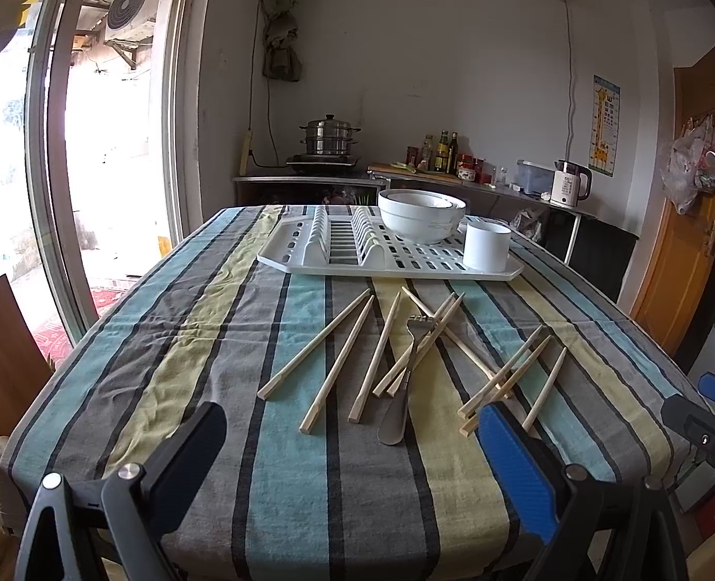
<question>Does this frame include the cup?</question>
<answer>Yes</answer>
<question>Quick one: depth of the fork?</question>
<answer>24.2 centimeters</answer>
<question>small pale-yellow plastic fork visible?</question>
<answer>No</answer>
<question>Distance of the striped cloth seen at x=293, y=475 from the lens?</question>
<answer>15.7 centimeters</answer>
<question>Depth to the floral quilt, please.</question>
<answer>No floral quilt in view, so I can't say.</answer>
